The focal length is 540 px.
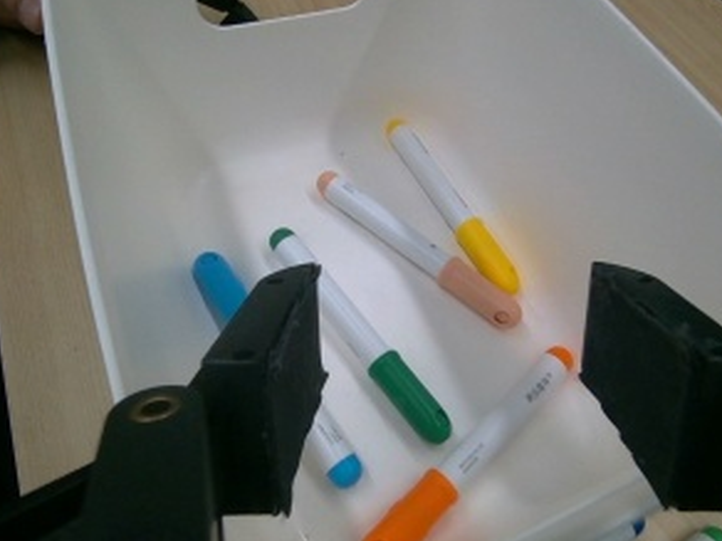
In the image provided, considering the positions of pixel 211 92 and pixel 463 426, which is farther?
pixel 211 92

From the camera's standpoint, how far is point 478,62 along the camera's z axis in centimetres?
27.2

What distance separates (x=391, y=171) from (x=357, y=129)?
35 mm

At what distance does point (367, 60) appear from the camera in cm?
30.2

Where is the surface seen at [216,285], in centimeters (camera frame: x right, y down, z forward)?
(-6.9, 0.7, 26.7)

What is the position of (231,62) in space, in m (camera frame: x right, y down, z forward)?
(-0.065, -0.104, 0.274)

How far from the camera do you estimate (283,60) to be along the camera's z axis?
28.4 cm

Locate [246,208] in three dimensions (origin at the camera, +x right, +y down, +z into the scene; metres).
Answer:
(-0.064, -0.035, 0.307)

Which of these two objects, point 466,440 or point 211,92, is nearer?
point 466,440

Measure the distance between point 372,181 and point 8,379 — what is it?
206 millimetres

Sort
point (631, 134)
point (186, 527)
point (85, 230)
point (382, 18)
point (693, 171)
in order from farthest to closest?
1. point (382, 18)
2. point (631, 134)
3. point (693, 171)
4. point (85, 230)
5. point (186, 527)

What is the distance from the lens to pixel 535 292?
0.911ft

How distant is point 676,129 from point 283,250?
0.617ft

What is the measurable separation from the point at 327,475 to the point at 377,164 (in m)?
0.18

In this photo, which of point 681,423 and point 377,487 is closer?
point 681,423

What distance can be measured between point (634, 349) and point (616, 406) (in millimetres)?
12

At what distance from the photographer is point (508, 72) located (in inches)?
9.98

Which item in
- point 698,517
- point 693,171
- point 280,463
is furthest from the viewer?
point 698,517

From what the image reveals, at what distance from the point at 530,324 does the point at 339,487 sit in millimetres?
124

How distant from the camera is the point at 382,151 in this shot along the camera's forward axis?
0.33 m

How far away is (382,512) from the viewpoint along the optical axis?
0.752 feet

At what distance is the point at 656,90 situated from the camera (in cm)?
17.4

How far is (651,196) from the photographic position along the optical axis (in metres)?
0.19
